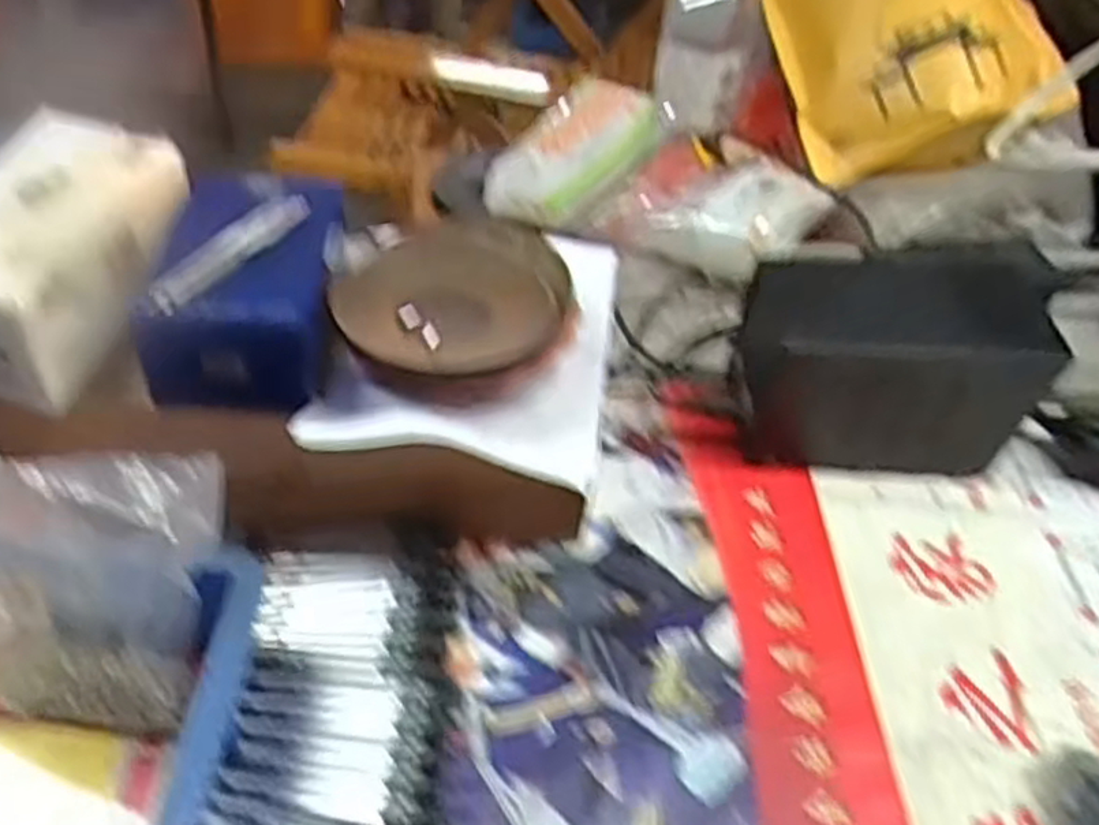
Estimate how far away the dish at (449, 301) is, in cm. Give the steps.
Edges: (326, 308), (575, 308)
Real span ~ 13.6 cm
Apparent span = 575 - 326 = 249 px
Focal length ~ 980 px
Depth = focal length * real span / apparent span = 980 * 13.6 / 249 = 53.5 cm
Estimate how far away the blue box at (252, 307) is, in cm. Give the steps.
Edges: (242, 174), (242, 409)
Real span ~ 13.1 cm
Apparent span = 409 - 174 = 235 px
Depth = focal length * real span / apparent span = 980 * 13.1 / 235 = 54.6 cm
